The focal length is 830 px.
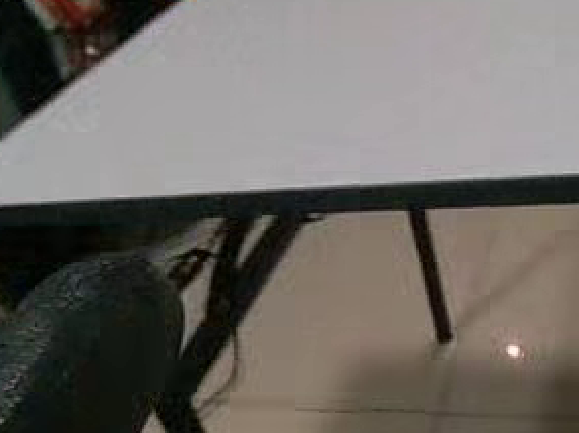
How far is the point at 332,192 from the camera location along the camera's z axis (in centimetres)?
41.3

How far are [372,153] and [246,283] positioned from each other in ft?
0.972

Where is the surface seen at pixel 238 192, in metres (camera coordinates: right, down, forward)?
(-0.026, -0.012, 0.443)

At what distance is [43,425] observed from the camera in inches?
2.74

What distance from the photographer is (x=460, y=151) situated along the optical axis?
1.326ft

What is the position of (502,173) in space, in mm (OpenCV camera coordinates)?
(97, -19, 373)

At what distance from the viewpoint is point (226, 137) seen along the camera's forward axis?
1.670 ft

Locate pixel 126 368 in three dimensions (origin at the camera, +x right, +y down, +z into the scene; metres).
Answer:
(-0.016, 0.016, 0.086)

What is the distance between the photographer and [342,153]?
0.442 metres

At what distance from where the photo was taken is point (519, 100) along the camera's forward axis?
1.405 feet

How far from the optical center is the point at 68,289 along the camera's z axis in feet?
0.287

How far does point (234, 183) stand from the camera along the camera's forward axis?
1.484 feet

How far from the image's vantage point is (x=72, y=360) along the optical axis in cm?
7.6
